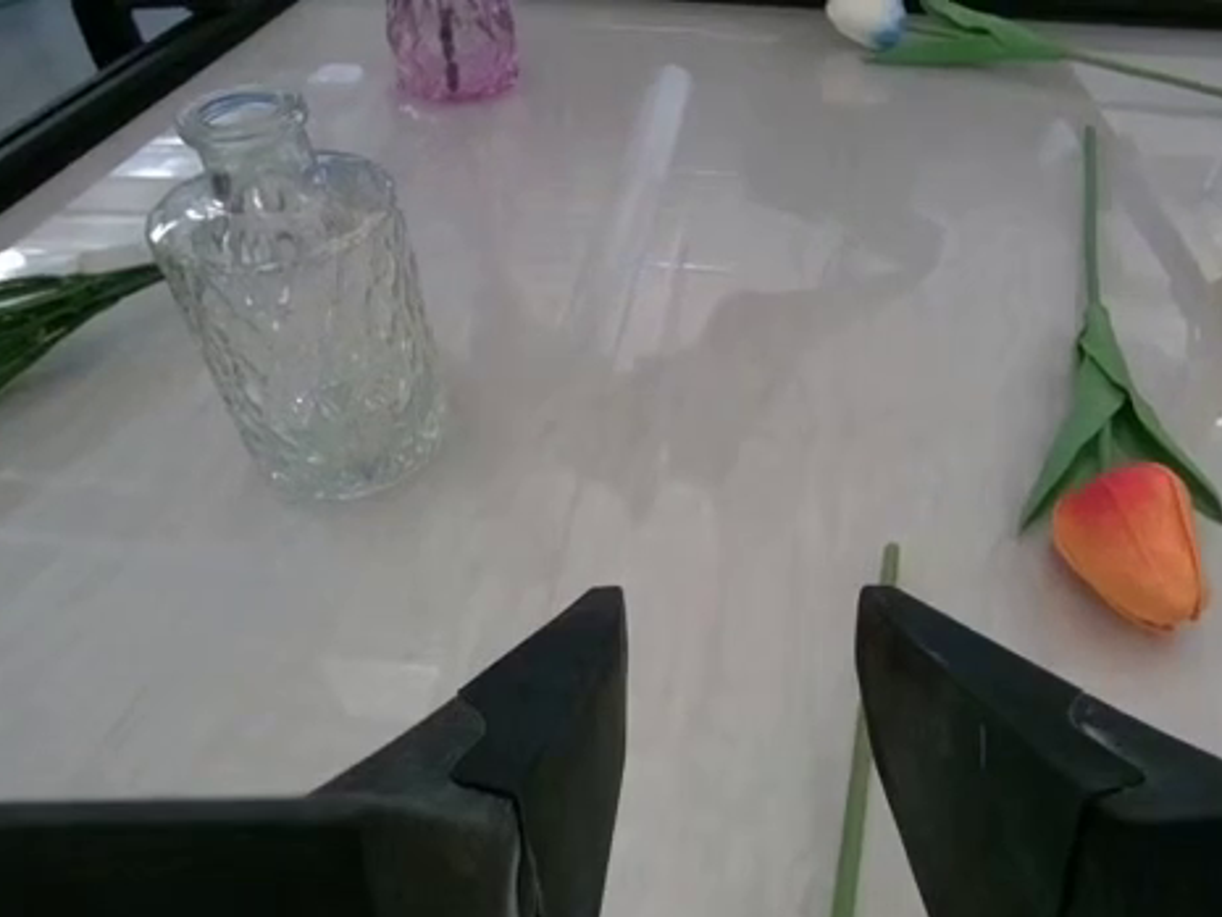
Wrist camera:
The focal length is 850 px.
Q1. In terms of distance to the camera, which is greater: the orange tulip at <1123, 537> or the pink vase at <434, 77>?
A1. Of the orange tulip at <1123, 537> and the pink vase at <434, 77>, the more distant from the viewpoint is the pink vase.

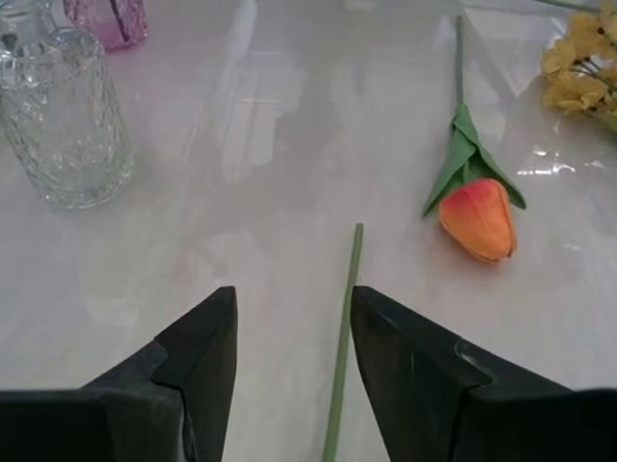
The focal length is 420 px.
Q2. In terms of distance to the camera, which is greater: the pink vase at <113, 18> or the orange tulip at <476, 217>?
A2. Of the pink vase at <113, 18> and the orange tulip at <476, 217>, the more distant from the viewpoint is the pink vase.

